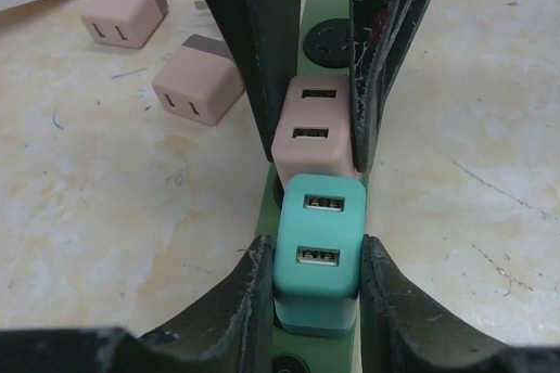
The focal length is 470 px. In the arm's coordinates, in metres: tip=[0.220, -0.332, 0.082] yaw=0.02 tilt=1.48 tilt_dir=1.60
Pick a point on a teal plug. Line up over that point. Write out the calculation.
Teal plug: pixel (318, 248)
Where the gripper would land: (319, 249)
Offset right in the picture ≈ 0.002 m
Offset up in the picture ≈ -0.006 m
Picture right, in the arm's axes = (cos(yaw), sin(yaw)) = (cos(0.02), sin(0.02)) = (1.000, 0.020)
Picture up, in the arm's axes = (-sin(yaw), cos(yaw)) = (-0.020, 1.000)
Move = offset right * picture right + offset up * picture up = 0.002 * (1.000, 0.020) + (-0.006) * (-0.020, 1.000) = (0.002, -0.006) m
Goal = tip + move = (0.220, -0.332) + (0.002, -0.006) = (0.222, -0.338) m
Distance to move = sqrt(0.002^2 + (-0.006)^2) = 0.006 m
Lined up before the move (within 0.02 m)? 0.006 < 0.02, so yes
